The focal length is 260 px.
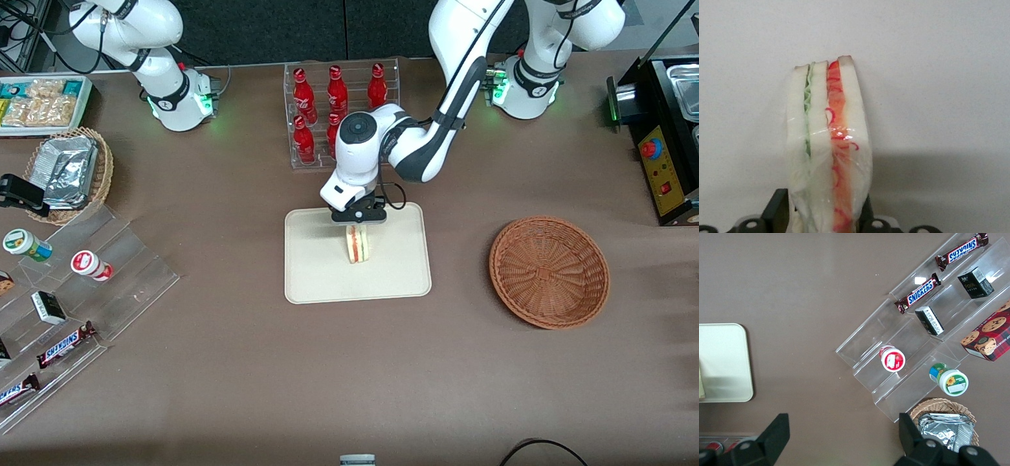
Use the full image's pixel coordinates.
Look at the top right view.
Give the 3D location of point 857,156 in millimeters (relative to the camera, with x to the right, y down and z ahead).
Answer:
(2, 20, 135)

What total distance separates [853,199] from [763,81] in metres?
0.128

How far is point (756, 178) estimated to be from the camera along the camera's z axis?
21.2cm

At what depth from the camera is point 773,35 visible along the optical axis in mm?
206

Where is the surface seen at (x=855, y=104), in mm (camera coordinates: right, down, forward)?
(0, -7, 154)

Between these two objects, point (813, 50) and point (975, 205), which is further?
point (975, 205)

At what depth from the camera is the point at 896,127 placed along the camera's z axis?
0.717ft

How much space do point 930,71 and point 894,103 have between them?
3.9cm

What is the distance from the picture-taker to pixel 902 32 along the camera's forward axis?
214mm

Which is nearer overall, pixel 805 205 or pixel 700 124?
pixel 805 205

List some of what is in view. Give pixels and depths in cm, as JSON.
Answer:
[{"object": "sandwich", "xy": [830, 135], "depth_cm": 13.7}, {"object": "tray", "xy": [726, 54], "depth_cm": 20.4}]

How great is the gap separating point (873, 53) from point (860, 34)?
0.019 meters

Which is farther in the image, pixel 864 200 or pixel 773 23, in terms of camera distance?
pixel 773 23

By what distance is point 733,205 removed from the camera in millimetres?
212

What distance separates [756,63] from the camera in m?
0.206

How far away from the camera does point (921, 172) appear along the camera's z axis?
0.223 metres

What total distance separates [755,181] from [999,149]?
0.682 ft

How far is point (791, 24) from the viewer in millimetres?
206
